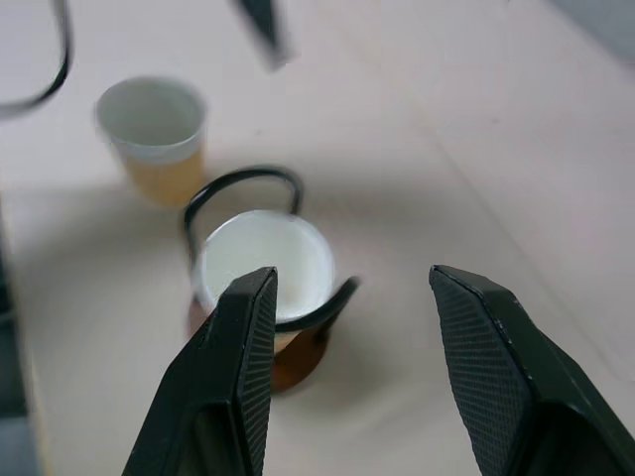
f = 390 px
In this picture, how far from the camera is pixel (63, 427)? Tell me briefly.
Looking through the camera, pixel (63, 427) is about 24.6 cm away.
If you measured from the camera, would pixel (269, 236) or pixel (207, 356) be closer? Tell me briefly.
In the depth comparison of pixel (269, 236) and pixel (207, 356), the closer one is pixel (207, 356).
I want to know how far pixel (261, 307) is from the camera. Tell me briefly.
Relative to the camera, pixel (261, 307) sits at a depth of 8.1 cm.
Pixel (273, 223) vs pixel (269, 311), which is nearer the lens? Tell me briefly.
Of pixel (273, 223) and pixel (269, 311), the camera is closer to pixel (269, 311).
